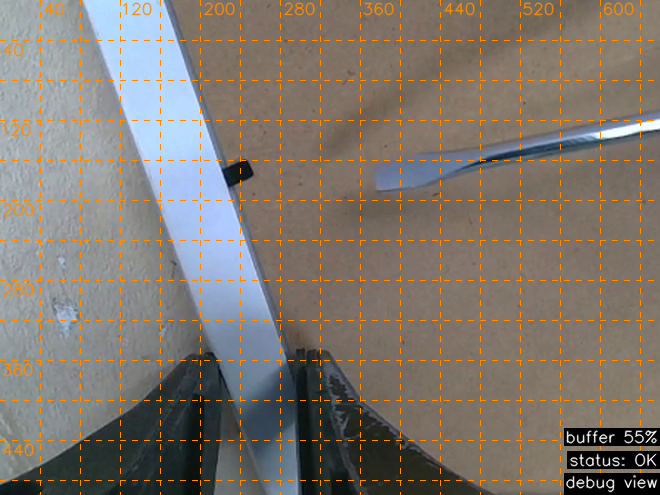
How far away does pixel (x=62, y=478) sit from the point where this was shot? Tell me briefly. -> 7.4 cm.
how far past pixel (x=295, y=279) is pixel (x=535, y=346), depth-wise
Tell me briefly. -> It's 2.7 cm farther away.
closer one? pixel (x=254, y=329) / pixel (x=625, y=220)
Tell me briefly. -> Pixel (x=254, y=329), it seems.
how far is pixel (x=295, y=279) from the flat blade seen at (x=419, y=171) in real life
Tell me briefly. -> About 3.8 cm apart.
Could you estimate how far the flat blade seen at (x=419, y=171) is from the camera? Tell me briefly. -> Maybe 14.5 cm.
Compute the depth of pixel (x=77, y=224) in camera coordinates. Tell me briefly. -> Around 13.8 cm.
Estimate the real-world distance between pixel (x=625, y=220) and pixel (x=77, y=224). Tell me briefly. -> 14.4 cm
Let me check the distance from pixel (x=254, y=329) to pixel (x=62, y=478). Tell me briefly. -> 7.5 cm
